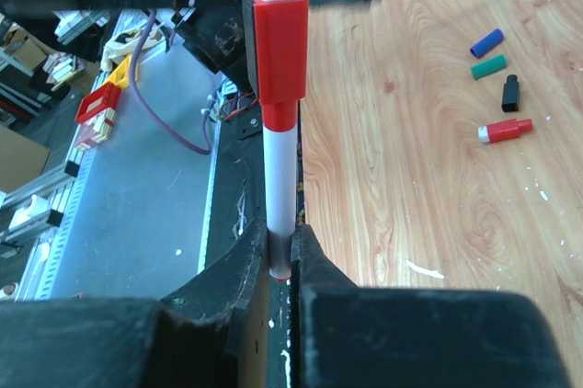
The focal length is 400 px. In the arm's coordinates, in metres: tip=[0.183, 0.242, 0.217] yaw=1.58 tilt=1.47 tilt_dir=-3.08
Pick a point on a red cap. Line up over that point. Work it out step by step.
Red cap: at (279, 47)
Spot straight below the gripper: (428, 334)
Error right in the image ≈ 0.044 m (measured in the arm's xy plane; from this camera angle, the point appears left of the landing spot)
Error up in the image ≈ 0.001 m
Image right, in the arm's axes = (cos(yaw), sin(yaw)) = (cos(1.58), sin(1.58)) = (-0.009, 1.000)
Image up, in the arm's axes = (-sin(yaw), cos(yaw)) = (-1.000, -0.009)
Move = error right * image right + error up * image up = 0.044 * (-0.009, 1.000) + 0.001 * (-1.000, -0.009) = (-0.001, 0.044) m
New position = tip + move = (0.183, 0.242) + (-0.001, 0.044) = (0.182, 0.286) m
Length of the move = sqrt((-0.001)^2 + 0.044^2) = 0.044 m
Already lined up (within 0.02 m)? 0.044 >= 0.02, so no
